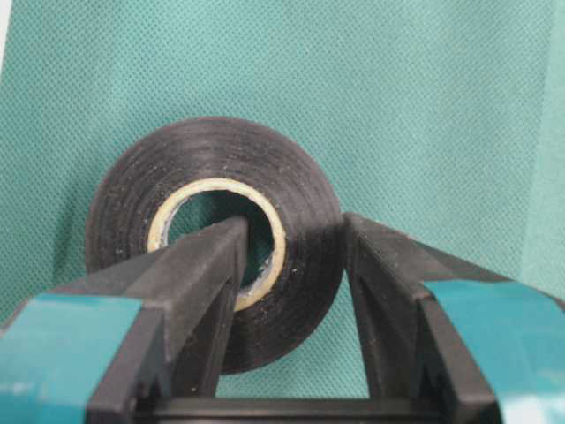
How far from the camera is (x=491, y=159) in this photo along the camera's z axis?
0.169 m

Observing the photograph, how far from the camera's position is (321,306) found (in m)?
0.150

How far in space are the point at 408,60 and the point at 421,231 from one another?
0.051 m

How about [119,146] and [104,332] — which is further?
[119,146]

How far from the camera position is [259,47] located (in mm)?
163

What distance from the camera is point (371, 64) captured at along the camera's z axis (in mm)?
165

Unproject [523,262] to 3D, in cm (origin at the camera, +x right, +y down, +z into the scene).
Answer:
(7.6, 1.6, 17.1)

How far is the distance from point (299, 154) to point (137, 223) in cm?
4.6

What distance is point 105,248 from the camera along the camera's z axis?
0.146 meters

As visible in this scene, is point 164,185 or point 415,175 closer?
point 164,185

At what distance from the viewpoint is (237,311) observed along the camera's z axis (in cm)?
14.9

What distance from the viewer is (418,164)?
0.167 meters

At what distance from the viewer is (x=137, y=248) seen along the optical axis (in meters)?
0.146

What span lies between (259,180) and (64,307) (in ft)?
0.238

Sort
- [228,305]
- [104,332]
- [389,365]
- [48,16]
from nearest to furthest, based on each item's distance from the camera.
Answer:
[104,332], [389,365], [228,305], [48,16]

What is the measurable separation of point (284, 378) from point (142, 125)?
0.278 feet

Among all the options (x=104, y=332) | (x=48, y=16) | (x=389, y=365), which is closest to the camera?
(x=104, y=332)

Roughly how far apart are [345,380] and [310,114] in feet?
0.261

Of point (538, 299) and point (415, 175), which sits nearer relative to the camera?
point (538, 299)

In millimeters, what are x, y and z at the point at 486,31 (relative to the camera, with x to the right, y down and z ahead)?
(64, -53, 167)

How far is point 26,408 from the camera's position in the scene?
2.71 inches

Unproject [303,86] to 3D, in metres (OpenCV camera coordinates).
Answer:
(0.009, -0.036, 0.164)
